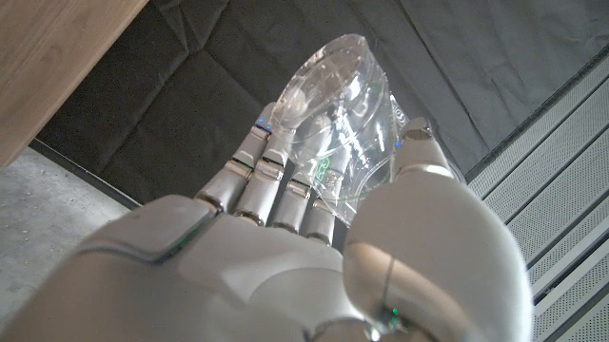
Query: The point at (513, 159) or the point at (542, 115), which one's closer?
A: the point at (513, 159) B: the point at (542, 115)
Result: B
Query: The point at (522, 224) or the point at (141, 40), which one's closer?
A: the point at (141, 40) B: the point at (522, 224)
Result: A
Query: Estimate depth: the point at (316, 17).
A: 35 inches B: 19 inches C: 6 inches D: 10 inches
Result: B
